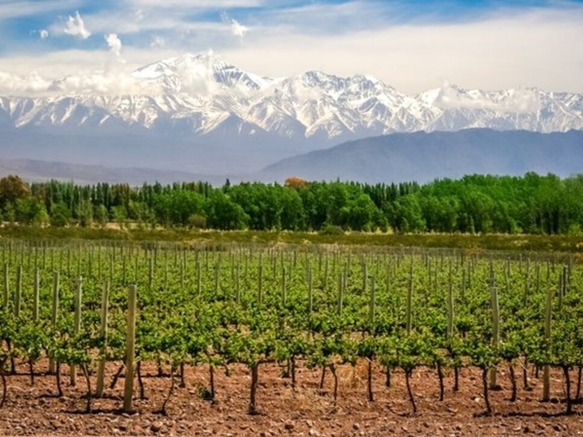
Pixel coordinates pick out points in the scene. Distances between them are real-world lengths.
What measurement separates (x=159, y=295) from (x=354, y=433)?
1633cm

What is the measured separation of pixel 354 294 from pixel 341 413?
1942 cm

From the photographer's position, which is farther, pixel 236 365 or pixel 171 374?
pixel 236 365

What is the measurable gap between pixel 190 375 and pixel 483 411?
6183 mm

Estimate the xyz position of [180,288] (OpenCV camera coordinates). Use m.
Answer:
(-4.05, 2.56, 35.08)

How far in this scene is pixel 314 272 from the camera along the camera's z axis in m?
45.9

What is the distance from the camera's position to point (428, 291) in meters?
35.9

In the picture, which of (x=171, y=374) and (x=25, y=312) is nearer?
(x=171, y=374)

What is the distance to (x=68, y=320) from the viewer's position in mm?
21944

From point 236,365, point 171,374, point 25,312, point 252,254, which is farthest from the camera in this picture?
point 252,254

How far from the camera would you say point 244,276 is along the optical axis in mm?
41737

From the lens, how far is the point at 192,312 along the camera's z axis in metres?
26.1

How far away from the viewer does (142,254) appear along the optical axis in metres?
60.4

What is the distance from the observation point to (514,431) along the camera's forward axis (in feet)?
53.0

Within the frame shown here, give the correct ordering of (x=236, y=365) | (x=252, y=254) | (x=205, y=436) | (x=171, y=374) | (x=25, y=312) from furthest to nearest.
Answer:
(x=252, y=254) > (x=25, y=312) > (x=236, y=365) > (x=171, y=374) > (x=205, y=436)

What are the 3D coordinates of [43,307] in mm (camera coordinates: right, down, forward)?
(-7674, 2750, 29602)

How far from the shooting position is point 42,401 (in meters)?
17.1

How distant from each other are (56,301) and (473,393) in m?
9.52

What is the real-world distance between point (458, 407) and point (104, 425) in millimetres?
6533

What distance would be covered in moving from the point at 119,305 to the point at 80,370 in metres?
10.4

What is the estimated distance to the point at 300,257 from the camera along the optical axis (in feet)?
185

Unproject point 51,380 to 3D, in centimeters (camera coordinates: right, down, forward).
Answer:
(-482, 326, 1926)

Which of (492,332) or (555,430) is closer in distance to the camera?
(555,430)
